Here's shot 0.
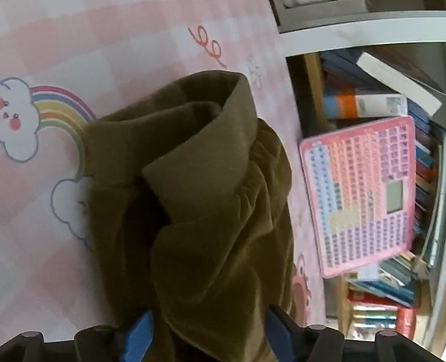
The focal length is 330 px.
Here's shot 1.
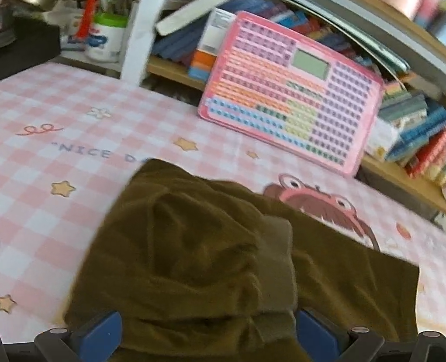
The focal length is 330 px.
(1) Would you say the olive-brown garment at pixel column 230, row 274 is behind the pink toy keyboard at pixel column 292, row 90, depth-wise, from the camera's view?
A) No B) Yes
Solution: A)
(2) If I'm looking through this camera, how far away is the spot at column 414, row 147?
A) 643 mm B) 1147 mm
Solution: A)
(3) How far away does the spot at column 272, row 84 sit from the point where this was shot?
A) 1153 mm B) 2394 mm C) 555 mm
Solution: C)
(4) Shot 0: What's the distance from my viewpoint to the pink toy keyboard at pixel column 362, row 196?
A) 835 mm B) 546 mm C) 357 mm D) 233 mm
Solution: B)
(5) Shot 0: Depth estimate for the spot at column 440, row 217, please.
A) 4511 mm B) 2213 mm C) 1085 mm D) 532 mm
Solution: D)
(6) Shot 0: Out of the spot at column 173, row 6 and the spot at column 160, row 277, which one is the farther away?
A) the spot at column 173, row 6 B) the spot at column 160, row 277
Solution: A)
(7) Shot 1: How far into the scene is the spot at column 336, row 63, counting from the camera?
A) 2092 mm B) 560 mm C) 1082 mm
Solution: B)
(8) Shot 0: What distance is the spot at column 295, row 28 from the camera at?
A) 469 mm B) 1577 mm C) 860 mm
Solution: A)
